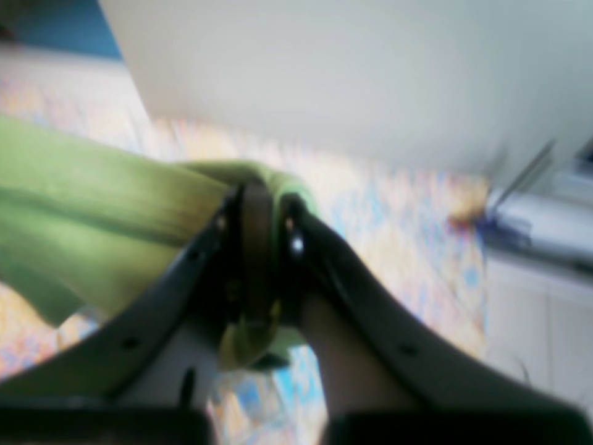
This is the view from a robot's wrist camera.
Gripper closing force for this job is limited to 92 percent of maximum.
(1) Quick one: depth of the spot at column 458, row 261?
Solution: It's roughly 55 cm from the lens.
(2) how far away is the spot at column 154, row 337 from the camera in this shot
Solution: It's about 6 cm away.
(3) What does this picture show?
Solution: It shows a blurry close view of a dark gripper at a bunched green, cloth-like item lying on a colourful patterned surface.
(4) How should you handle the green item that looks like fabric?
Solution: Pinch a fold of it gently and lift slowly so it doesn't snag or drag the patterned surface beneath it.
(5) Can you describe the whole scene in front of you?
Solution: The view is very blurry, with my dark gripper reaching in from the bottom over a green, fabric-like item. Beneath it is a pale surface with a multicoloured pattern. A plain greyish-white area fills much of the top, and there is something dark at the right.
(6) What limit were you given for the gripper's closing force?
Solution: My closing force is limited to 92 percent of maximum.
